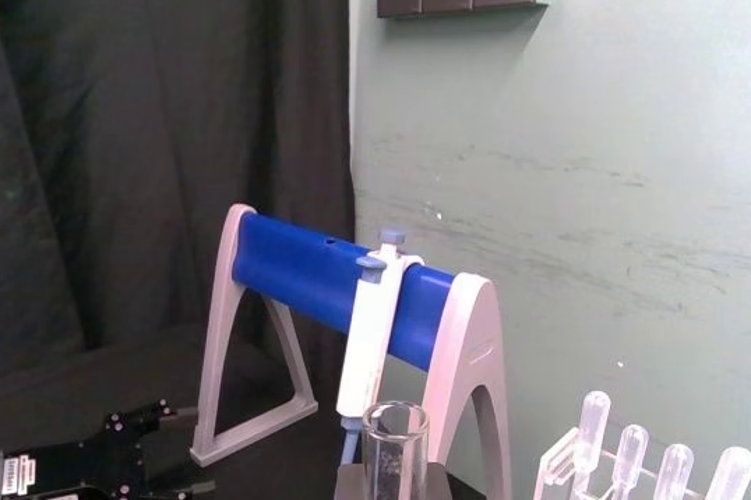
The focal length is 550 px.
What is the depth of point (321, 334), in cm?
110.4
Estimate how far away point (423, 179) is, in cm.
89.6
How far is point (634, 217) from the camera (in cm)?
66.1
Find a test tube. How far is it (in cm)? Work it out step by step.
Location: (397, 425)
Endpoints: (369, 497), (422, 497)
Span in the image = 422 - 369 = 53 px
True span ≈ 1.3 cm
Depth = focal length × true span / span in the image = 550 × 1.3 / 53 = 13.5 cm
